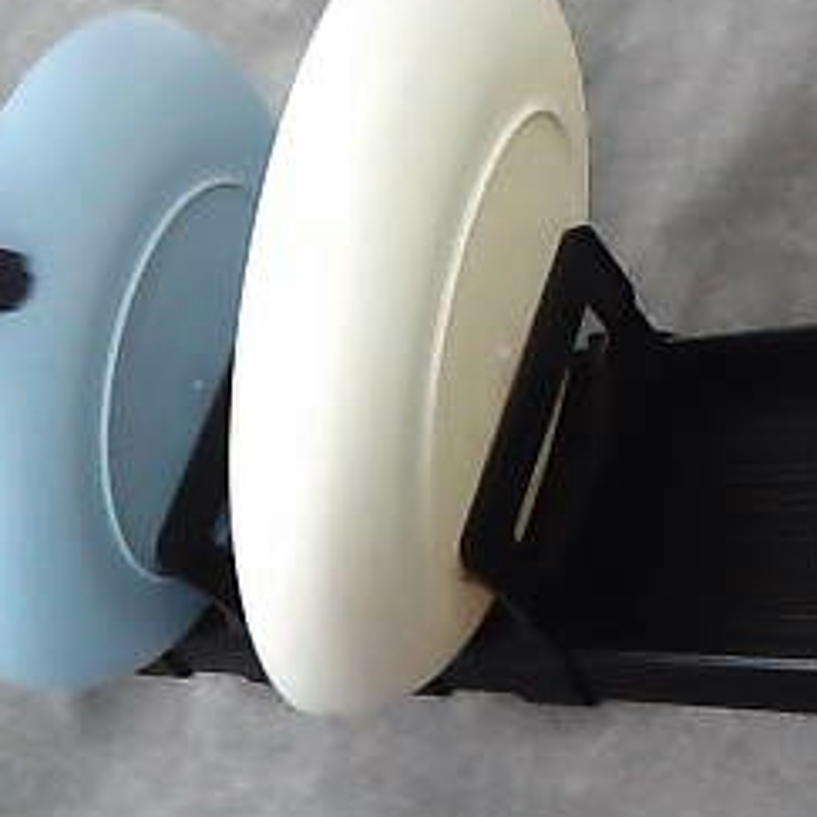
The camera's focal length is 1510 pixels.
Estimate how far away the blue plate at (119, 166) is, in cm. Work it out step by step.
True size ≈ 18.9 cm
Edge pixels: (35, 683), (131, 14)
Size in the image = √((131 - 35)² + (683 - 14)²) = 676 px
Distance from the camera = focal length × true size / size in the image = 1510 × 18.9 / 676 = 42.2 cm
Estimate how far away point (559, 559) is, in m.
0.420
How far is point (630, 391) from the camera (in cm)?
45.1
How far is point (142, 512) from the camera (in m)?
0.441
